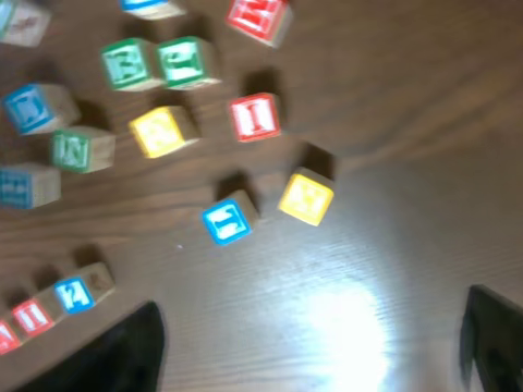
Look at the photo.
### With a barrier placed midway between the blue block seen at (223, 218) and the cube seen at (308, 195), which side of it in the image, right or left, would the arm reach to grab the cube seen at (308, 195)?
right

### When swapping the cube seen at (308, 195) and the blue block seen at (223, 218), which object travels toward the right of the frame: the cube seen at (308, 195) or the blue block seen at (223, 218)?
the blue block

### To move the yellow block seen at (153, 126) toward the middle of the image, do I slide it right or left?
right

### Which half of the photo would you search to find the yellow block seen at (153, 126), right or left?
left

